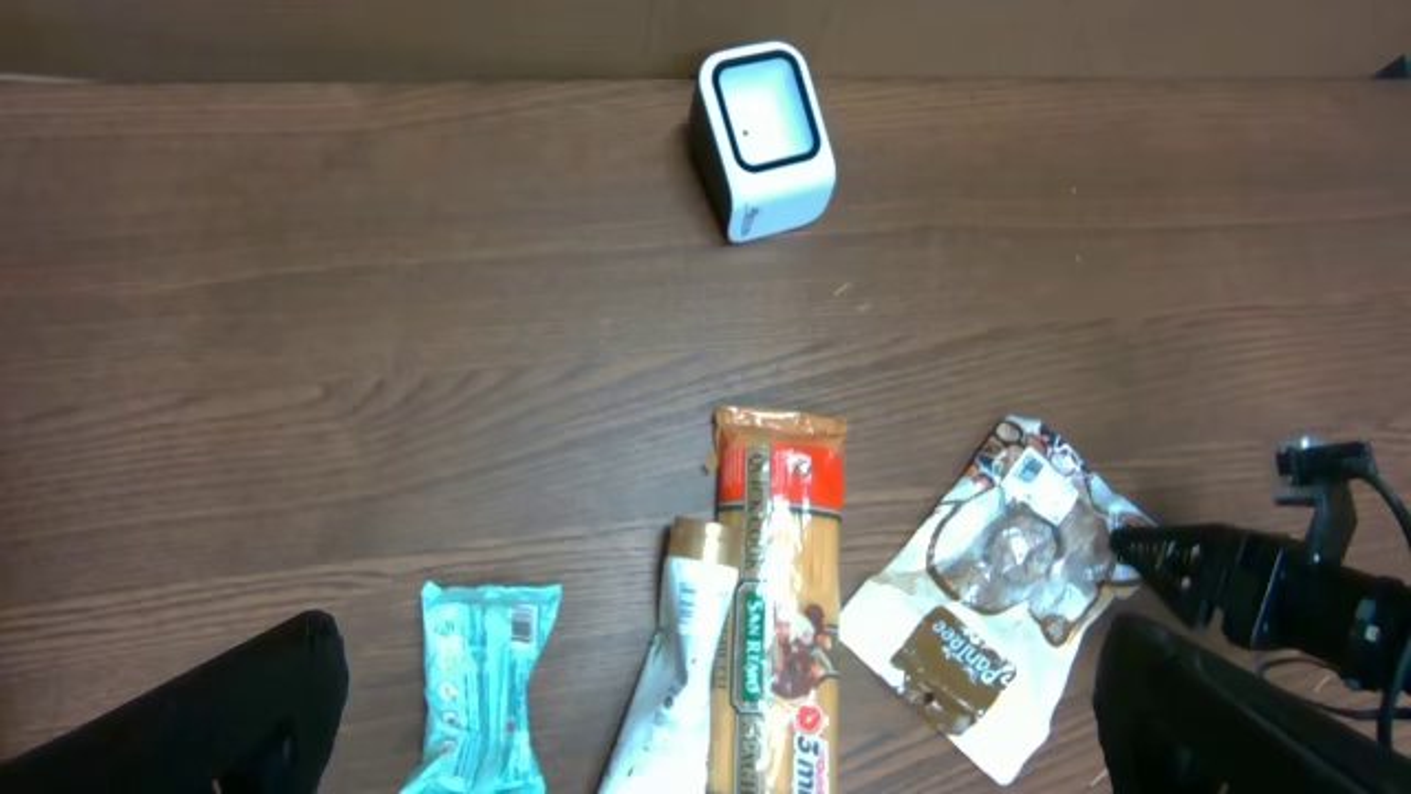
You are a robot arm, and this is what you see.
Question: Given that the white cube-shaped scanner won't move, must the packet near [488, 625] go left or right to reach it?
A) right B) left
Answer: A

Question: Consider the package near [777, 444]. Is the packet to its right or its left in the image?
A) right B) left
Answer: B

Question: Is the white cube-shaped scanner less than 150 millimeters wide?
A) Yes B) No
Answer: A

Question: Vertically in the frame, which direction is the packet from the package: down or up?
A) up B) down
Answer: B

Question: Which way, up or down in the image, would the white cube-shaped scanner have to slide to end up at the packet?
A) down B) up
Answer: A

